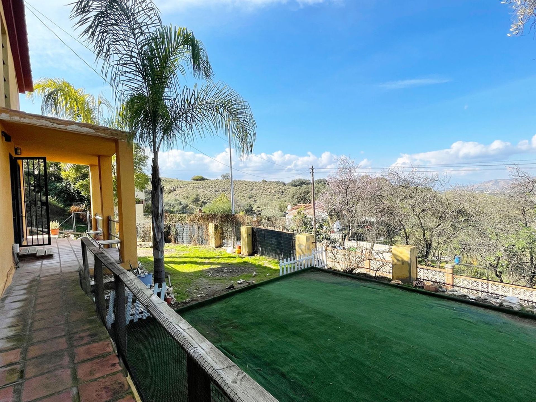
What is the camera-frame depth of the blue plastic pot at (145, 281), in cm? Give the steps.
Opposite edges: (137, 277), (152, 277)
Physical size across the line of sight: about 32.6 cm
Apparent size = 152 - 137 = 15 px
Focal length: about 260 px
Depth = focal length * physical size / apparent size = 260 * 32.6 / 15 = 565.1 cm
